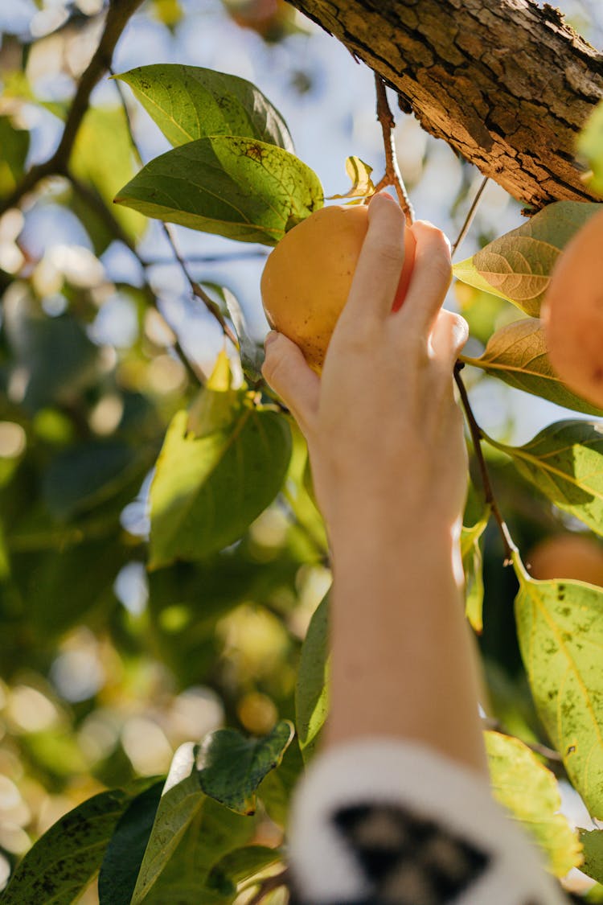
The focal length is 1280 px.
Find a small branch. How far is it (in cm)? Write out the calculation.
Position in the image: (172, 244)
Opposite edges: (109, 70), (237, 347)
Size in pixels = √((237 - 109)² + (347 - 70)²) = 305 px
Physical size ≈ 17.8 cm
Distance from the camera = focal length · physical size / size in pixels = 1280 · 17.8 / 305 = 74.7 cm
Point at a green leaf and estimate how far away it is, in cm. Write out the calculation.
Position in the image: (227, 188)
Opposite edges: (122, 188), (321, 194)
Size in pixels = √((321 - 122)² + (194 - 188)²) = 199 px
Physical size ≈ 9.6 cm
Distance from the camera = focal length · physical size / size in pixels = 1280 · 9.6 / 199 = 61.7 cm
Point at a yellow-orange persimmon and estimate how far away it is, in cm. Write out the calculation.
Position in the image: (319, 277)
Opposite edges: (285, 335), (364, 204)
Size in pixels = √((364 - 285)² + (335 - 204)²) = 153 px
Physical size ≈ 6.8 cm
Distance from the camera = focal length · physical size / size in pixels = 1280 · 6.8 / 153 = 56.9 cm
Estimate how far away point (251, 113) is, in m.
0.651
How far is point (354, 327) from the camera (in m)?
0.496
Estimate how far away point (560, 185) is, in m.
0.588
